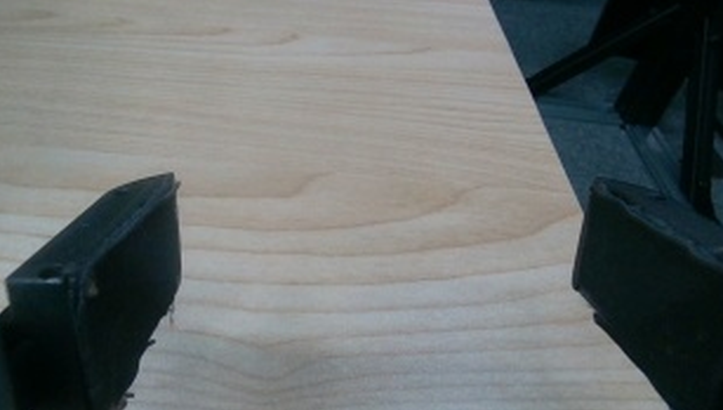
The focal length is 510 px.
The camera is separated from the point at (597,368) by 0.143 m.
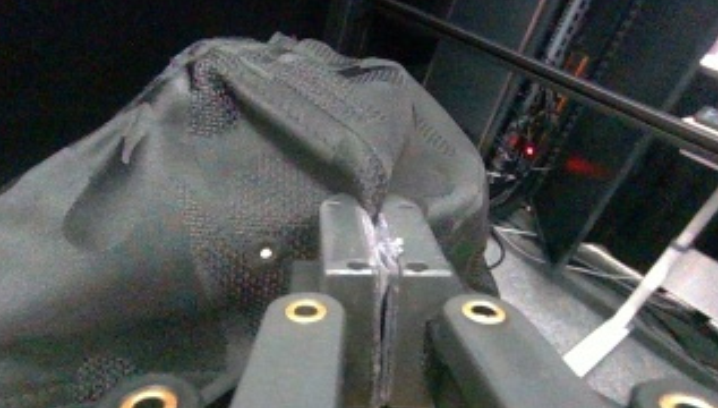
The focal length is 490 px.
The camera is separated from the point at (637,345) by 1.741 m.
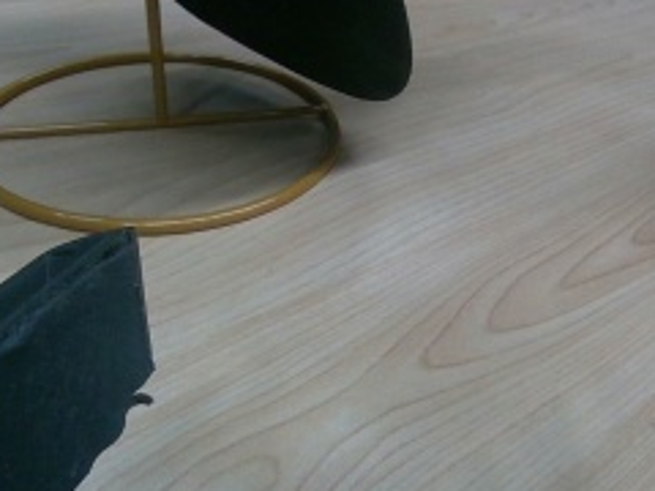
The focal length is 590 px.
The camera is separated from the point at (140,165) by 0.254 m.
